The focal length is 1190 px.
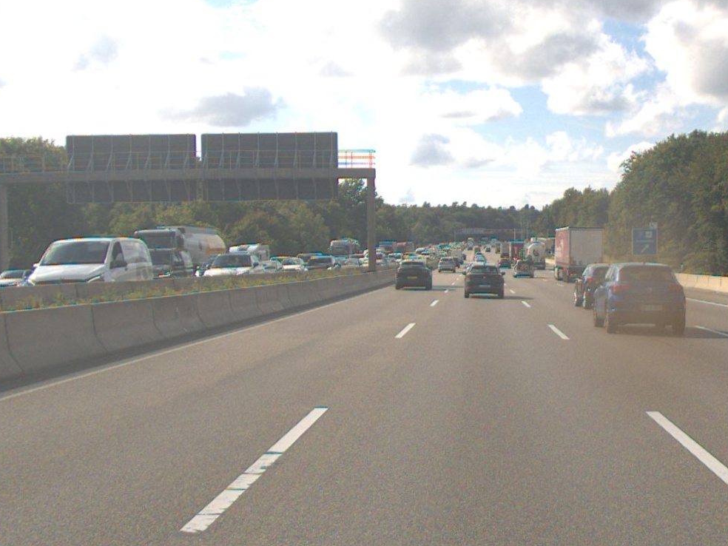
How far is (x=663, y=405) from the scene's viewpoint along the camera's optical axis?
12852mm

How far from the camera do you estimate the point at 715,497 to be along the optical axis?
7.75m

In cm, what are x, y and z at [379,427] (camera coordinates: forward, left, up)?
(1133, -16, -138)

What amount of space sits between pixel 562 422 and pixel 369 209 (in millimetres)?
67720

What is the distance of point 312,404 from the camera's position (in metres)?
13.2

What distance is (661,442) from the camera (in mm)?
10176

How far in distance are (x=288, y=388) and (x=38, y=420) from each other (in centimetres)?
372

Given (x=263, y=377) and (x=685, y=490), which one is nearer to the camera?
(x=685, y=490)

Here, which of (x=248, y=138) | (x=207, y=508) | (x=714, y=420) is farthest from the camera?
(x=248, y=138)

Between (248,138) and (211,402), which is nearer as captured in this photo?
(211,402)

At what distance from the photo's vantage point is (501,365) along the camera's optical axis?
18.0 metres

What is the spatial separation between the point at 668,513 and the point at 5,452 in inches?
215

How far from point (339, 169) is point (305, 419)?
221 feet

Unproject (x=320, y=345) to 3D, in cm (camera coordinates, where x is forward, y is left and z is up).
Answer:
(2212, 77, -128)

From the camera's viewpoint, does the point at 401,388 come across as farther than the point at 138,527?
Yes

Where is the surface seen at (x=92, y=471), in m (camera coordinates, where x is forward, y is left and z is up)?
(9.12, 1.98, -1.40)

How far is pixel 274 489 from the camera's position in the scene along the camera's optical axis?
8.28 meters

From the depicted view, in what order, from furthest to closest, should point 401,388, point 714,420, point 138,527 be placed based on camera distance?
point 401,388, point 714,420, point 138,527

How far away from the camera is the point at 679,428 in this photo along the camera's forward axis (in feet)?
36.0

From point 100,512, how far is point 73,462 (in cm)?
187

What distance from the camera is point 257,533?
6.92 m

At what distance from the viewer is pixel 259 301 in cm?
3361

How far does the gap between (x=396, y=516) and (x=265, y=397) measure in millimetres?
6538
